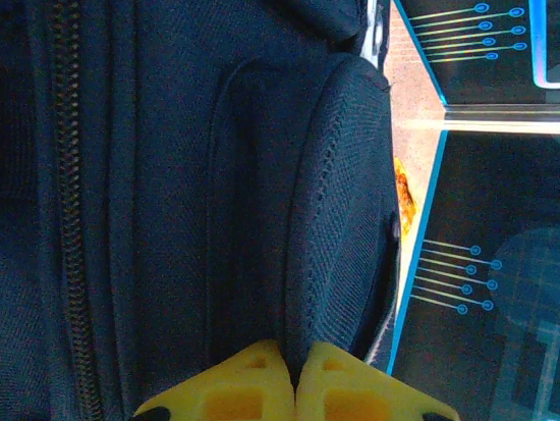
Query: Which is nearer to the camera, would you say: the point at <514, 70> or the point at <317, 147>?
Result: The point at <317, 147>.
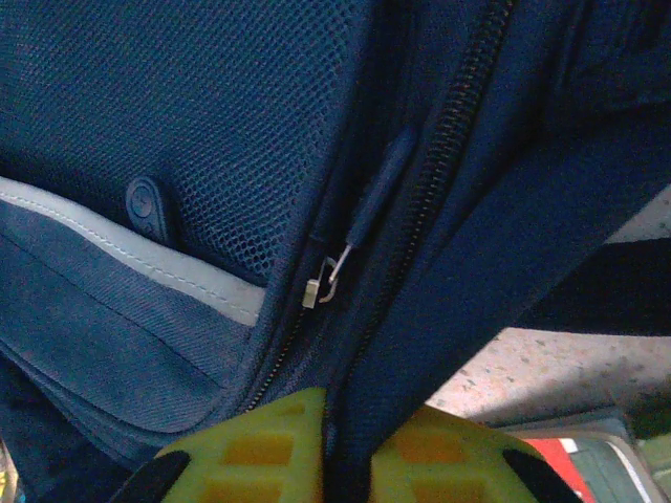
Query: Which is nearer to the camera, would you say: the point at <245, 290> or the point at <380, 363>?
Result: The point at <380, 363>.
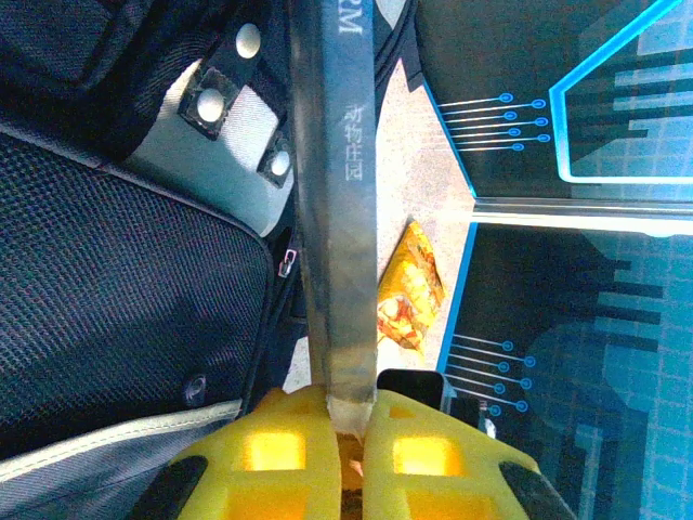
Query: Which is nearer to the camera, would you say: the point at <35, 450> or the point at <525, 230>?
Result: The point at <35, 450>.
